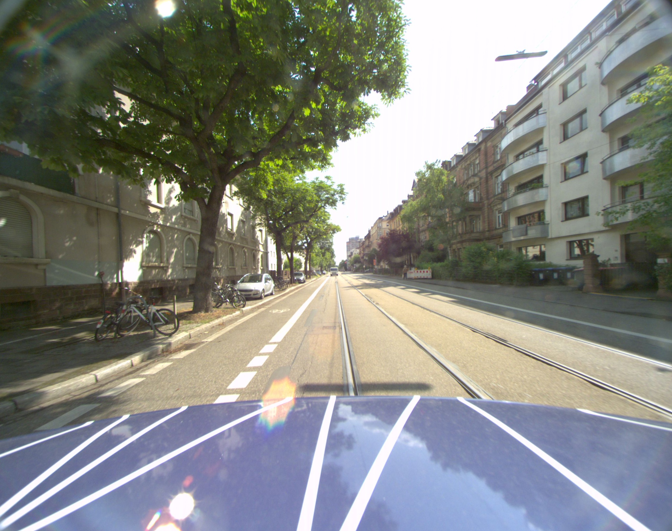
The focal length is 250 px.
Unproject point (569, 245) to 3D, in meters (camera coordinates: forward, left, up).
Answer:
(18.40, -17.11, 1.40)

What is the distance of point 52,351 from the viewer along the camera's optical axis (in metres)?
5.25

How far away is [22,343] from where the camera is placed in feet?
18.7

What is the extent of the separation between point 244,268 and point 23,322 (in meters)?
17.0

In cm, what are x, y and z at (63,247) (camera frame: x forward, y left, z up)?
(803, 891, 57)

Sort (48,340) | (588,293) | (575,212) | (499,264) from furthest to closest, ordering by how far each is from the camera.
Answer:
(499,264) → (575,212) → (588,293) → (48,340)

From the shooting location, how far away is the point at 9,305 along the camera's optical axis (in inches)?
258

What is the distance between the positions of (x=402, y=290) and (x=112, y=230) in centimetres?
1571

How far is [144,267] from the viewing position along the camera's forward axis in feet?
37.1

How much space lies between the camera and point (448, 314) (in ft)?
27.4

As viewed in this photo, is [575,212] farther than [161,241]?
Yes

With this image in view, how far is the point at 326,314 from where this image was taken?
9135 mm

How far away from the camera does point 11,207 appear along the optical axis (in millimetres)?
6892

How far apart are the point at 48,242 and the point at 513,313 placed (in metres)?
15.0

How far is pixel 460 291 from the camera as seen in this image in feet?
51.3

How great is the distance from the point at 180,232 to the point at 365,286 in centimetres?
1429

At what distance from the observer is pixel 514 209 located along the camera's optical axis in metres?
22.6

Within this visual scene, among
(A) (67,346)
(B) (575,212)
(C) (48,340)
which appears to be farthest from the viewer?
(B) (575,212)

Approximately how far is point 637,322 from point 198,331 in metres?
12.0

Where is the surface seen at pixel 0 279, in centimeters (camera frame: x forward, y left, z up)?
(649, 891, -37)

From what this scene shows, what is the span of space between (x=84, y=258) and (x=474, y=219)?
34.5 metres

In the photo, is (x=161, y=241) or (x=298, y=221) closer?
(x=161, y=241)

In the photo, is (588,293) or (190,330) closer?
(190,330)
